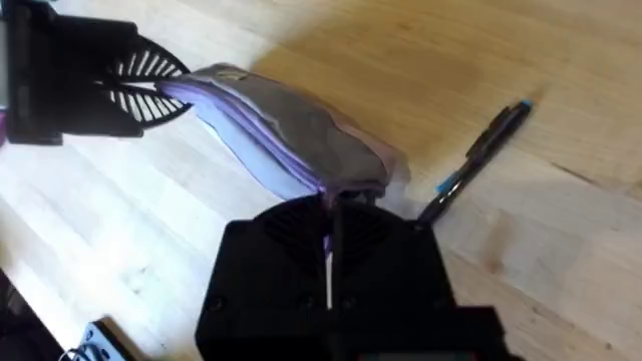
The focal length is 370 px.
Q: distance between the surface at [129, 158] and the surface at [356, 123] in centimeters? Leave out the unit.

29.6

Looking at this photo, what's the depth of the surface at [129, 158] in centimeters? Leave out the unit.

45.2

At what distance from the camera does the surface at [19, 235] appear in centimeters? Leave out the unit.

53.1

